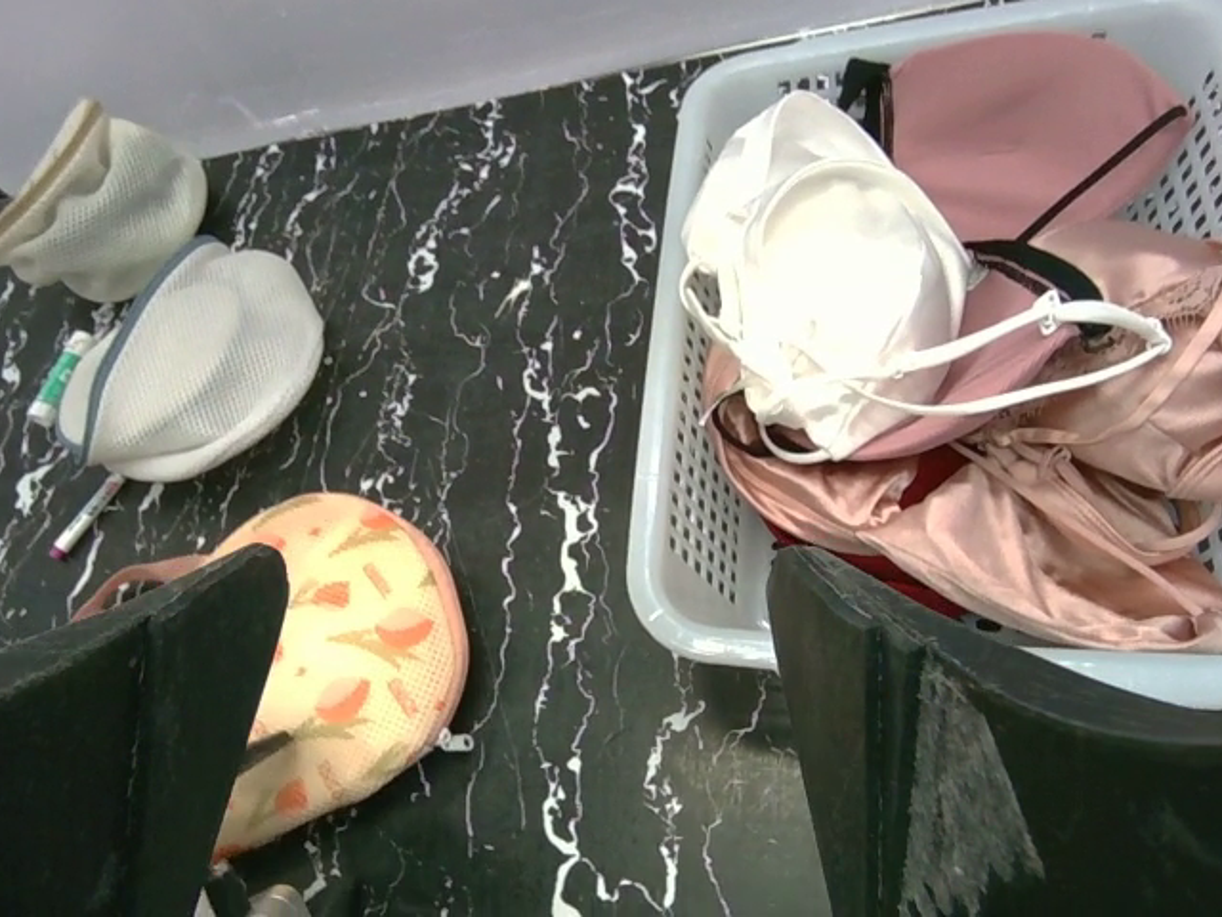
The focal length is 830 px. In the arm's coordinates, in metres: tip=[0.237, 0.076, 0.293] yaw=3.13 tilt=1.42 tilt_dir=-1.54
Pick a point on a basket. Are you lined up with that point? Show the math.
Basket: at (667, 478)
Going straight down, the gripper lands at: (736, 799)
Error right in the image ≈ -0.002 m
Error up in the image ≈ 0.116 m
Image right, in the arm's axes = (cos(yaw), sin(yaw)) = (cos(3.13), sin(3.13)) = (-1.000, 0.012)
Image up, in the arm's axes = (-sin(yaw), cos(yaw)) = (-0.012, -1.000)
Move = error right · image right + error up · image up = -0.002 · (-1.000, 0.012) + 0.116 · (-0.012, -1.000) = (0.001, -0.116) m
Goal = tip + move = (0.237, 0.076) + (0.001, -0.116) = (0.238, -0.040) m
Length of the move = √(0.001² + (-0.116)²) = 0.116 m
Lined up (within 0.02 m)? 0.116 ≥ 0.02, so no
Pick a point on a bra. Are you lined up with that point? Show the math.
Bra: at (831, 287)
Going straight down, the gripper lands at: (736, 799)
Error right in the image ≈ 0.079 m
Error up in the image ≈ 0.182 m
Image right, in the arm's axes = (cos(yaw), sin(yaw)) = (cos(3.13), sin(3.13)) = (-1.000, 0.012)
Image up, in the arm's axes = (-sin(yaw), cos(yaw)) = (-0.012, -1.000)
Move = error right · image right + error up · image up = 0.079 · (-1.000, 0.012) + 0.182 · (-0.012, -1.000) = (-0.081, -0.181) m
Goal = tip + move = (0.237, 0.076) + (-0.081, -0.181) = (0.156, -0.105) m
Length of the move = √((-0.081)² + (-0.181)²) = 0.198 m
Lined up (within 0.02 m)? 0.198 ≥ 0.02, so no
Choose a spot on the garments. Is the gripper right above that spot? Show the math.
Garments: at (1096, 459)
Going straight down, the gripper lands at: (736, 799)
Error right in the image ≈ 0.176 m
Error up in the image ≈ 0.116 m
Image right, in the arm's axes = (cos(yaw), sin(yaw)) = (cos(3.13), sin(3.13)) = (-1.000, 0.012)
Image up, in the arm's axes = (-sin(yaw), cos(yaw)) = (-0.012, -1.000)
Move = error right · image right + error up · image up = 0.176 · (-1.000, 0.012) + 0.116 · (-0.012, -1.000) = (-0.177, -0.114) m
Goal = tip + move = (0.237, 0.076) + (-0.177, -0.114) = (0.060, -0.038) m
Length of the move = √((-0.177)² + (-0.114)²) = 0.211 m
Lined up (within 0.02 m)? 0.211 ≥ 0.02, so no
